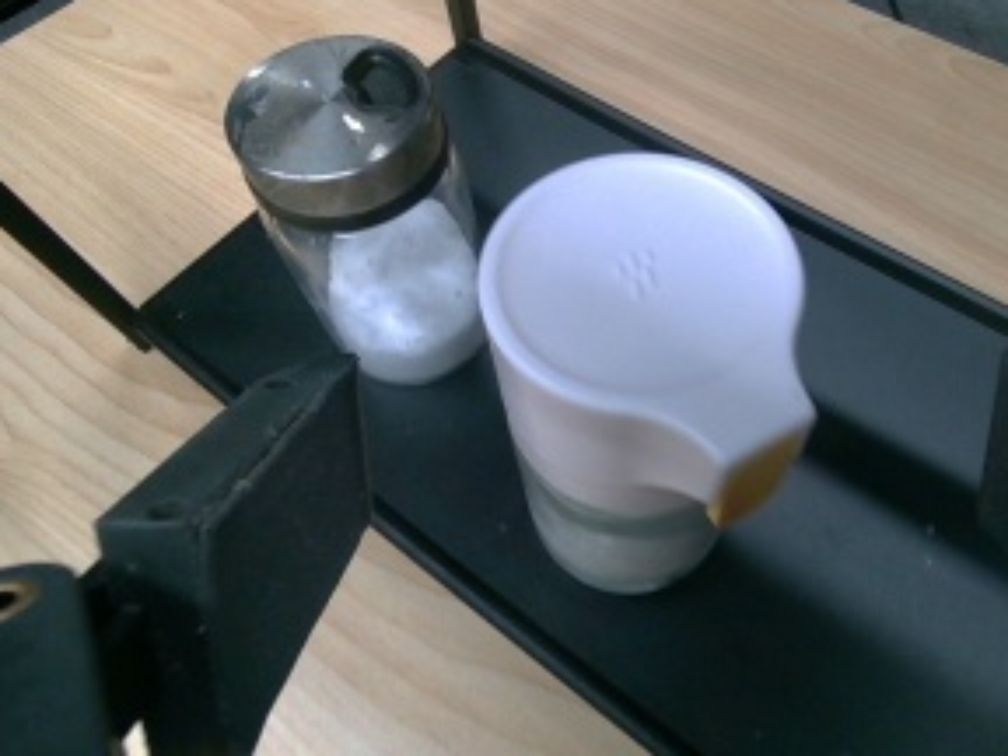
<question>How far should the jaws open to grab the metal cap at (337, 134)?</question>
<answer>About 5.1 centimetres.</answer>
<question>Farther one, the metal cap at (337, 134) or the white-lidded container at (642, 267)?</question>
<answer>The metal cap.</answer>
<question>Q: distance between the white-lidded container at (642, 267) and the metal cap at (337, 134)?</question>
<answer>About 9.6 centimetres.</answer>
